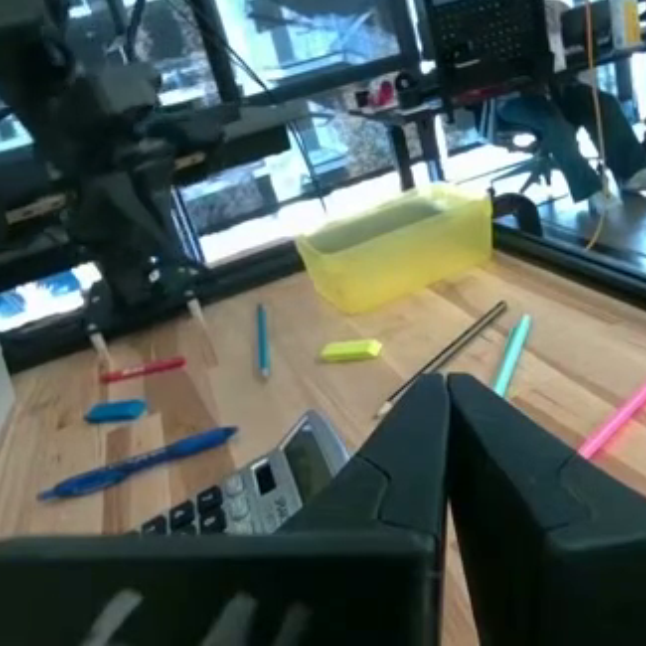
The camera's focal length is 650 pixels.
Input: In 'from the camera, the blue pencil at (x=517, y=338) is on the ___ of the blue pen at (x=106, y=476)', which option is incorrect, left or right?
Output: left
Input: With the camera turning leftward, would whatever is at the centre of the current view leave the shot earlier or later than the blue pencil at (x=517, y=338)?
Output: later
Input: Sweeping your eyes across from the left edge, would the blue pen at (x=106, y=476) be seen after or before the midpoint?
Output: before
